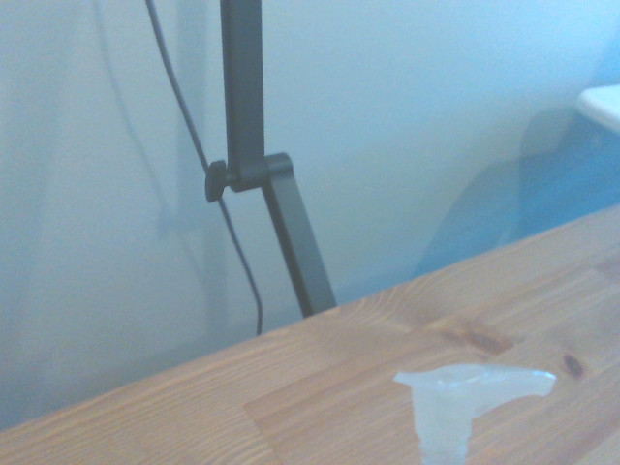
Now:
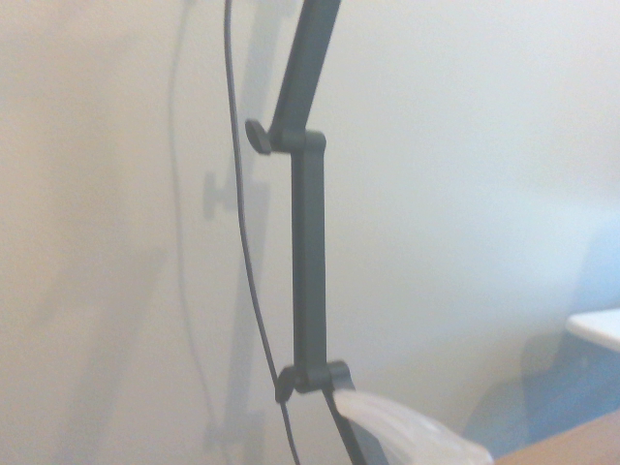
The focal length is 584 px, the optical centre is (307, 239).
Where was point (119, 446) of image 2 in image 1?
[62, 233]
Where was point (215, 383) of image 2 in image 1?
[162, 170]
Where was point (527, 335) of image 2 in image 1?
[532, 113]
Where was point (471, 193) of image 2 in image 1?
out of view
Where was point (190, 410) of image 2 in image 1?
[137, 198]
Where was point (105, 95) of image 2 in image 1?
out of view
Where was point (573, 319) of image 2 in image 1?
[586, 94]
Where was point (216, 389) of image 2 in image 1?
[164, 177]
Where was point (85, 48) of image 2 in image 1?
out of view
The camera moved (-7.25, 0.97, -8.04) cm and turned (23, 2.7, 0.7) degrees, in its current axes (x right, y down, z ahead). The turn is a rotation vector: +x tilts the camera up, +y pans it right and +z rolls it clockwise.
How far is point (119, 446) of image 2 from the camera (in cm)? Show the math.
In image 1: (62, 233)
Lens distortion: small
Without the rotation = (62, 233) rotated by (-23, -2.7, -0.7) degrees = (8, 486)
Parallax in x = 8 - 119 = -111 px
Pixels from centre = 8 - 307 = -299 px
Depth = (focal length * move right - pixels from centre * move ahead) / parallax = (584 * (-7.25) - (-299) * (-8.04)) / (-111) = (-4234 - 2403.96) / (-111) = -6637.96 / (-111) = 59.8 cm
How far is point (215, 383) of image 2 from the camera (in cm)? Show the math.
In image 1: (162, 170)
Lens distortion: small
Without the rotation = (162, 170) rotated by (-23, -2.7, -0.7) degrees = (127, 412)
Parallax in x = 127 - 215 = -88 px
Pixels from centre = 127 - 307 = -180 px
Depth = (focal length * move right - pixels from centre * move ahead) / parallax = (584 * (-7.25) - (-180) * (-8.04)) / (-88) = (-4234 - 1447.2) / (-88) = -5681.2 / (-88) = 64.6 cm
